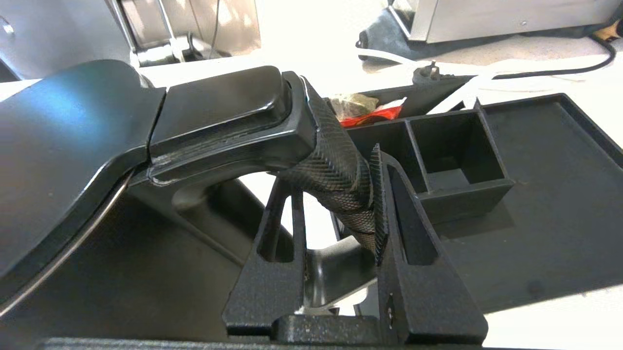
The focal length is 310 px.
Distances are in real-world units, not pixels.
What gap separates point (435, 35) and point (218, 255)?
48.3cm

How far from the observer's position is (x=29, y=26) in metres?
1.31

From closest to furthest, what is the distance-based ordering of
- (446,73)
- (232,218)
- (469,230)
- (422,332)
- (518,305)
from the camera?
(422,332)
(232,218)
(518,305)
(469,230)
(446,73)

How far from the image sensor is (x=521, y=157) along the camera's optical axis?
14.60 inches

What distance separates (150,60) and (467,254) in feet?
4.35

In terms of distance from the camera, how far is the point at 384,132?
311mm

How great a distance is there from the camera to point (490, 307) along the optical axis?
28.2 centimetres

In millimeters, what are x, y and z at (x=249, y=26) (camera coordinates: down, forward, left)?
(-727, 1508, 305)

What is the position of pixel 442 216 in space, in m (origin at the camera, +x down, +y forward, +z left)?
(0.039, 0.317, -0.131)

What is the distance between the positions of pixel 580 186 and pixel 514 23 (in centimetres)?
27.7

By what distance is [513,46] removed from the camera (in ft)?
1.66

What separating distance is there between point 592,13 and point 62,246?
70.1cm

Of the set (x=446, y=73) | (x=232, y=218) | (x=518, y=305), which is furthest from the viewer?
(x=446, y=73)

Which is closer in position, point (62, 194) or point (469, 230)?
point (62, 194)

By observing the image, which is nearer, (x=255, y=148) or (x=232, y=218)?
(x=255, y=148)

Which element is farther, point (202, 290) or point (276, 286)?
point (202, 290)

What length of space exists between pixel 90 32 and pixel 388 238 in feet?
6.06

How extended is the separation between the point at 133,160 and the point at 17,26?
1.79 m

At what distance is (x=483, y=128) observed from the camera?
1.015 feet

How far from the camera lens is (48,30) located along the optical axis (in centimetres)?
135.8

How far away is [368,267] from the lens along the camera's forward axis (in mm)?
143

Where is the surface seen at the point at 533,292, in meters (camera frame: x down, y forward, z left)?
(0.106, 0.288, -0.202)

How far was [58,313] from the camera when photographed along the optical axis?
77 millimetres
